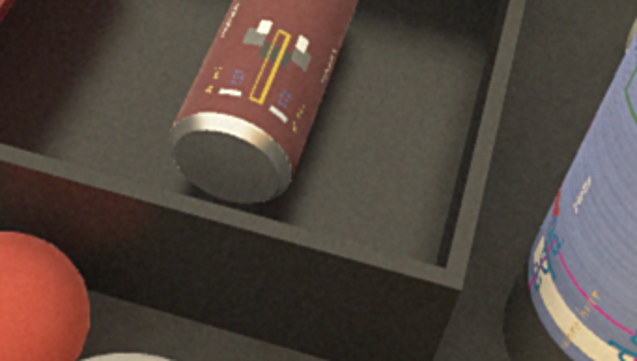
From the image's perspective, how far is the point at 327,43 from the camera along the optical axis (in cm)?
42.6

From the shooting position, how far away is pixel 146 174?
1.392 feet

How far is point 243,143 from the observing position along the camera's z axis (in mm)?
381

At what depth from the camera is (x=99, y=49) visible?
1.529 ft

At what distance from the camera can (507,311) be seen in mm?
394

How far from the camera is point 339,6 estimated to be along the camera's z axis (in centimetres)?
43.8

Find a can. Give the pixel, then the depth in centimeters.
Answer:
(269, 64), 39.8 centimeters

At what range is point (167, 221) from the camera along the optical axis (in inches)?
13.19
